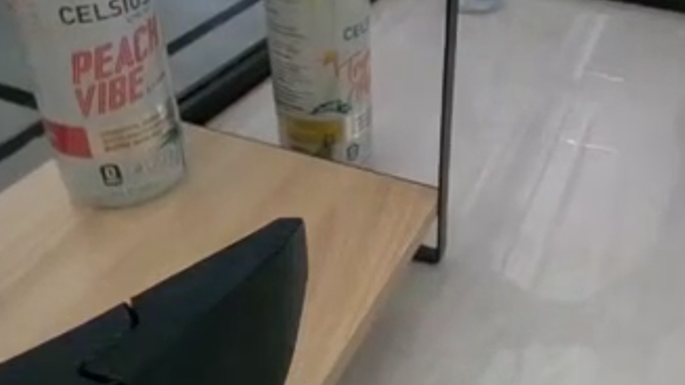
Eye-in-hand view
Question: What's the front-to-back distance from the point at (x=116, y=103) to the point at (x=474, y=149), relative to the camera? Roughly is fine.
Answer: 15 centimeters

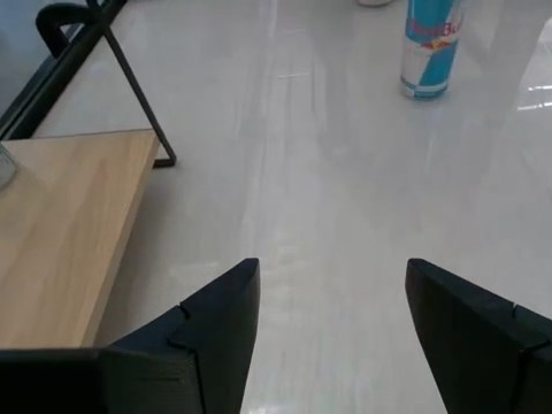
Question: What's the front-to-back distance from the point at (x=235, y=182) to the point at (x=358, y=75), relative to the camera? Roughly is fine.
Answer: 8 centimeters

